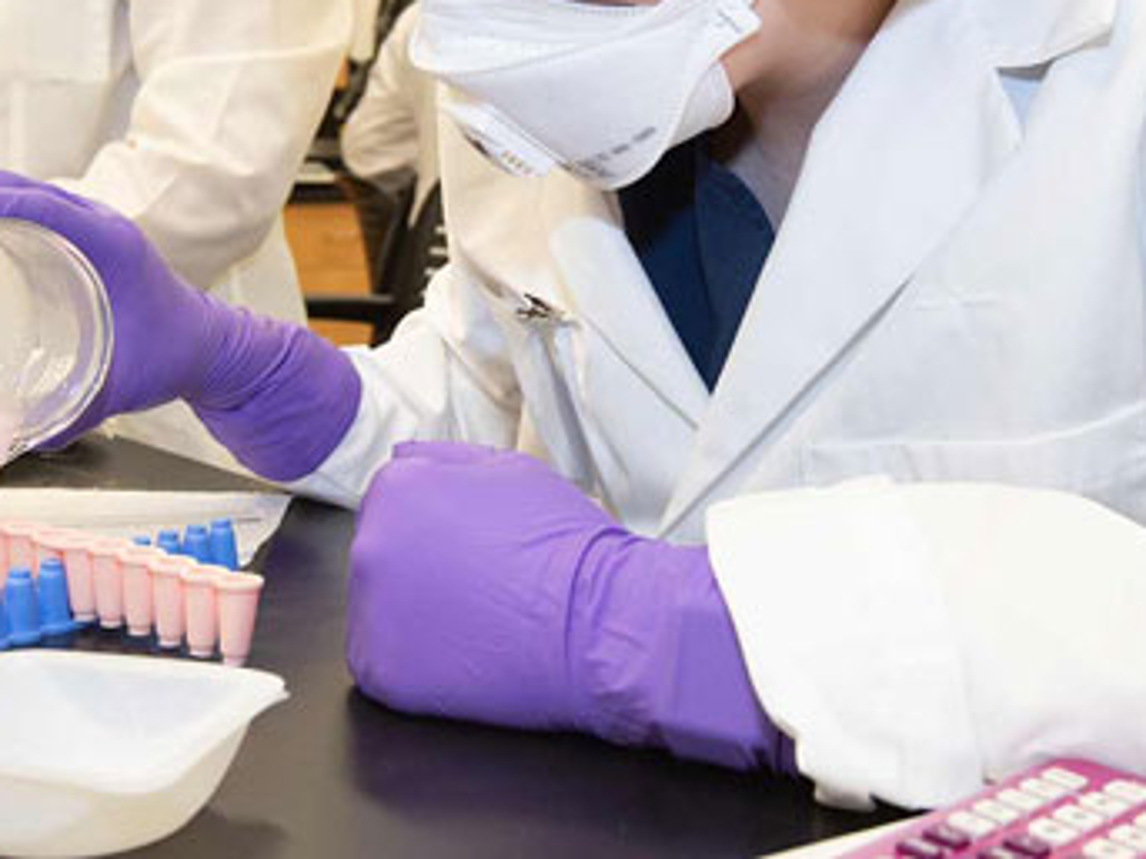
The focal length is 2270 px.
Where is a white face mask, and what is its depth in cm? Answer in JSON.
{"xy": [586, 68], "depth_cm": 81.4}
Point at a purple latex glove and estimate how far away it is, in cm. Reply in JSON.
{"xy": [172, 332], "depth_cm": 91.4}
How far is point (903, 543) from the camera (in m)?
0.660
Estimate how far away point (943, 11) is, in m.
0.853
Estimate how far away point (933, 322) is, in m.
0.824
